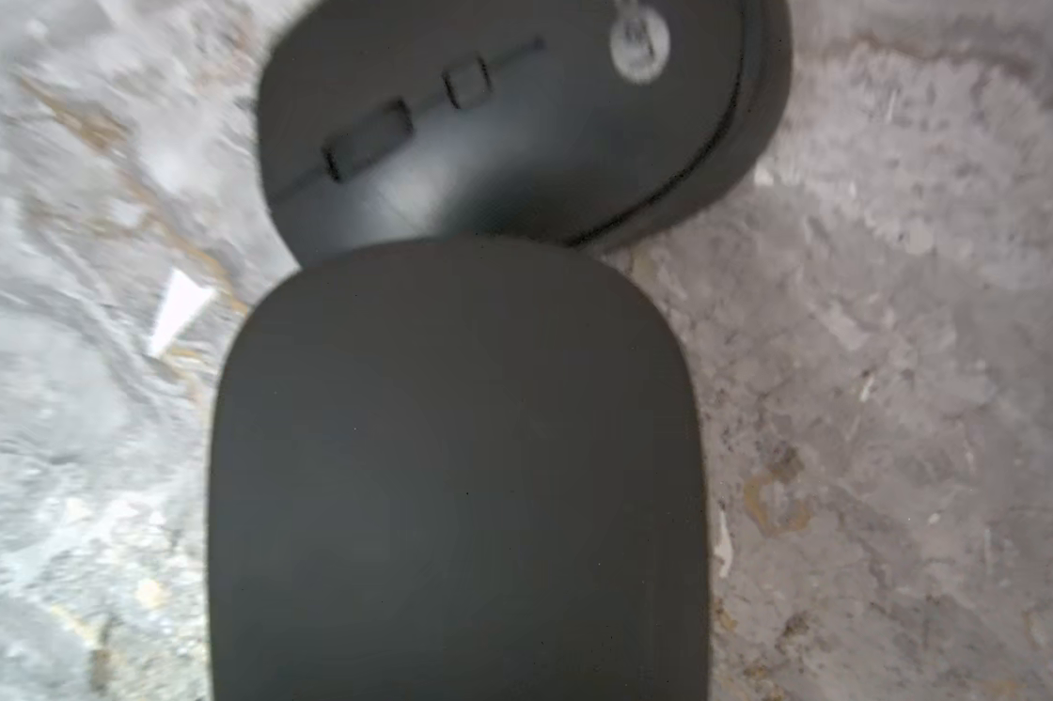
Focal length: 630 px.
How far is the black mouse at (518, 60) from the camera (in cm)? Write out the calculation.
Physical size ≈ 9.1 cm
Edges: (262, 75), (789, 45)
Size in the image = √((789 − 262)² + (75 − 45)²) = 528 px
Depth = focal length × physical size ÷ size in the image = 630 × 9.1 ÷ 528 = 10.9 cm
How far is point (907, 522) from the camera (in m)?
0.130
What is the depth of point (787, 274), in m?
0.128
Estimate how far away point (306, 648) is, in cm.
6.9
